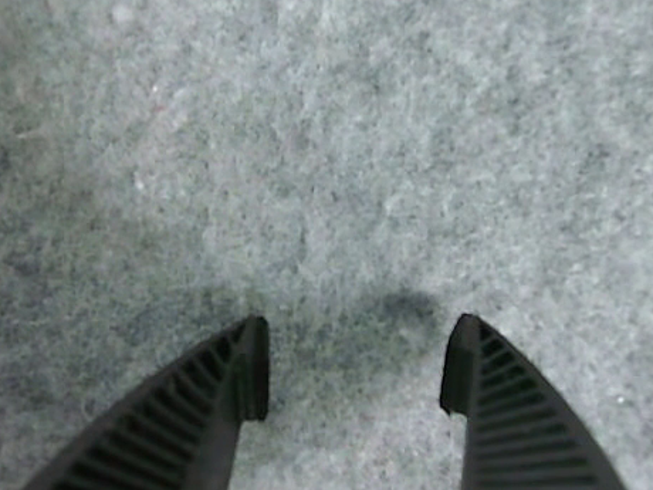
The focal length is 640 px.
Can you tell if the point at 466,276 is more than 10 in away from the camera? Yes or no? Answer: no
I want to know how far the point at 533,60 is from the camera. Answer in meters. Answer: around 0.126 m
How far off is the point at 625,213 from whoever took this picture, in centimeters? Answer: around 12.6 cm
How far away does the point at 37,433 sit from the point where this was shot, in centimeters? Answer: around 15.1 cm
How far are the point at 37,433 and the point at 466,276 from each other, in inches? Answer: around 4.1 in
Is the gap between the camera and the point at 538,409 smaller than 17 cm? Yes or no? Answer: yes
